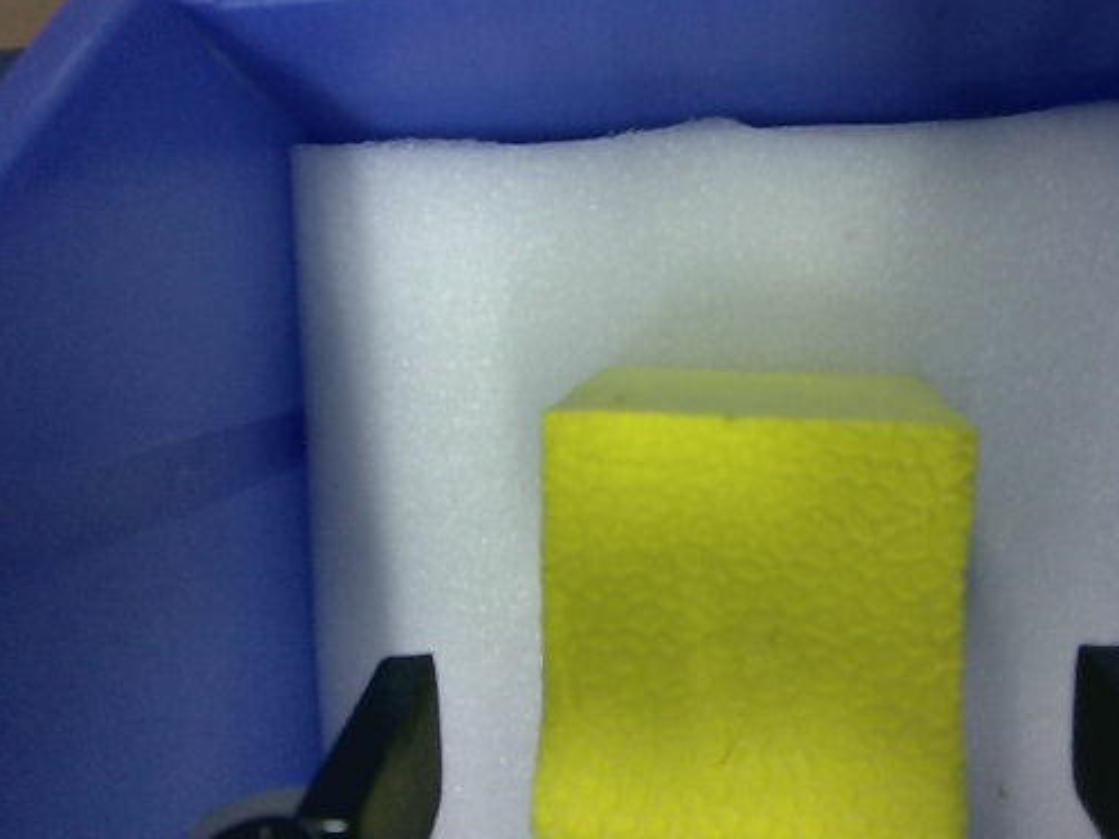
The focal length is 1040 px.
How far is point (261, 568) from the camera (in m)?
0.189
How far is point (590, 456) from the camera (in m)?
0.148
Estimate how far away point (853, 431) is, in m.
0.145
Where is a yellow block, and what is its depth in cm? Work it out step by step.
Position in the image: (752, 604)
Endpoints: (544, 622), (966, 625)
Size in the image = √((966 − 544)² + (625 − 622)²) = 422 px
True size ≈ 5.9 cm
Distance = focal length × true size / size in the image = 1040 × 5.9 / 422 = 14.5 cm
